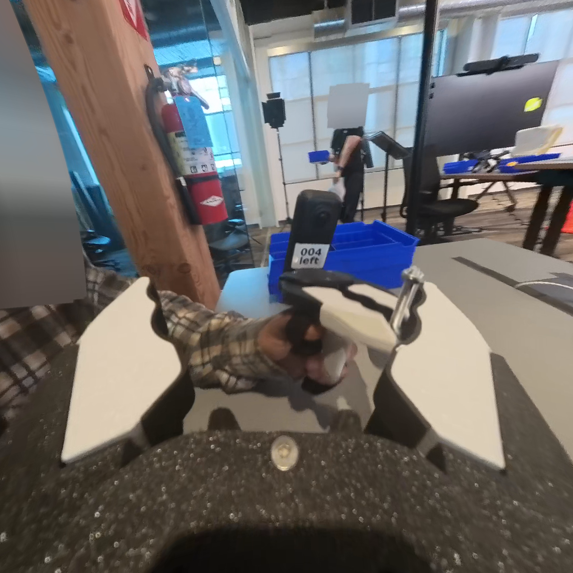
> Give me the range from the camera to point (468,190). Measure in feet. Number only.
15
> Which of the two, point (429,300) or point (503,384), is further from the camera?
point (429,300)
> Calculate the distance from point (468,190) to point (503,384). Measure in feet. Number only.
20
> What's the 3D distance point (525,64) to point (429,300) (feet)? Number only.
17
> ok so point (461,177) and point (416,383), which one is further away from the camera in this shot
point (461,177)
